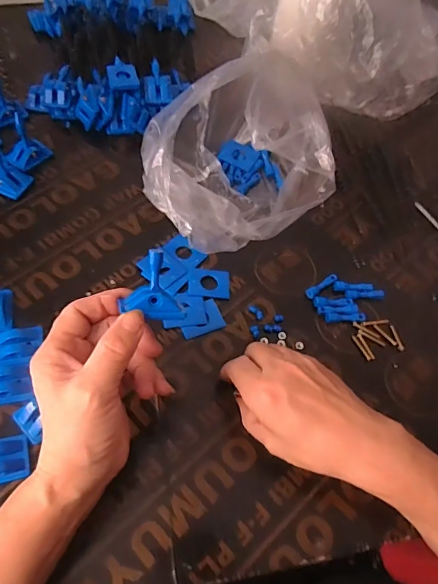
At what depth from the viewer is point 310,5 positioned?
1.748 ft

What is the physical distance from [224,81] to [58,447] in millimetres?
408

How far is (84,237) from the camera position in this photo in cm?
46.6

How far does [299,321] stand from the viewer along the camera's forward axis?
0.433 m

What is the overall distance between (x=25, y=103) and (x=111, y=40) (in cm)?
13.9

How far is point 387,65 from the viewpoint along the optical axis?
1.795ft

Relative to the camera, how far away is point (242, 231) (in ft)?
1.460

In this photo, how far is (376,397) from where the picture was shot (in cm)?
40.1

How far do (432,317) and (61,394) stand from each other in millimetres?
363

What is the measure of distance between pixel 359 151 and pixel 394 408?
0.316 meters

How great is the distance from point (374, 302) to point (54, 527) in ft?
1.128

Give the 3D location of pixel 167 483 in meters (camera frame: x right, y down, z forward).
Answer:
(-0.041, 0.153, 0.345)

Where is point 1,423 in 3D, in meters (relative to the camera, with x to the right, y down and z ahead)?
(-0.183, 0.111, 0.359)

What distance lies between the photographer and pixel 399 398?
40.3 cm

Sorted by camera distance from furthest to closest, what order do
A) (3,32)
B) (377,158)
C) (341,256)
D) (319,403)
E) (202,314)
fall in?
(3,32) → (377,158) → (341,256) → (202,314) → (319,403)

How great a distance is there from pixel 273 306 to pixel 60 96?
0.362 m

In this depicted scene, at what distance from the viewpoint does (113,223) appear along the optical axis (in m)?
0.481

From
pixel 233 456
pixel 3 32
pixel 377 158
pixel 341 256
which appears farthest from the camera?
pixel 3 32

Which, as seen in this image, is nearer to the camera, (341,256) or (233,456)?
(233,456)

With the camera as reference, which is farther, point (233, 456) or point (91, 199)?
point (91, 199)

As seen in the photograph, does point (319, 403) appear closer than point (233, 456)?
Yes

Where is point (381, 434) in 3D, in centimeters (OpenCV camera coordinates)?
(11.1, 9.8, 30.6)

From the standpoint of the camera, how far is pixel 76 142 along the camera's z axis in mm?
537
